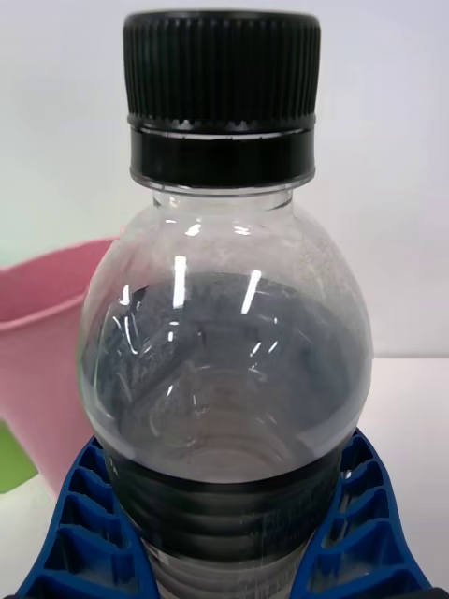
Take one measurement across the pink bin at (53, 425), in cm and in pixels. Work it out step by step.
True size ≈ 19.0 cm
Edge pixels: (35, 465), (55, 252)
Size in the image = √((55 - 35)² + (465 - 252)²) = 214 px
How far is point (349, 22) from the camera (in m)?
0.31
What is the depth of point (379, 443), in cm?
34.8
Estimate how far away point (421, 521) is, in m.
0.28
